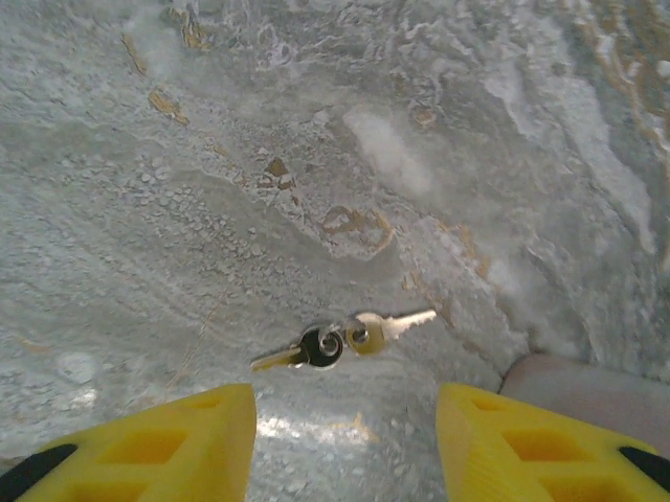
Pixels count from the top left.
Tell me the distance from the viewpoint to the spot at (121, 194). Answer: I'd say 114 millimetres.
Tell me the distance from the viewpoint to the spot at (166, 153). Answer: I'd say 113 millimetres.
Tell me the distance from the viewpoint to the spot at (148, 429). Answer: I'd say 70 millimetres.
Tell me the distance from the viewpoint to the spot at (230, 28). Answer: I'd say 108 millimetres.
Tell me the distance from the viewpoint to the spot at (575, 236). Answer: I'd say 137 millimetres.
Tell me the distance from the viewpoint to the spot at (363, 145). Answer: I'd say 120 millimetres.
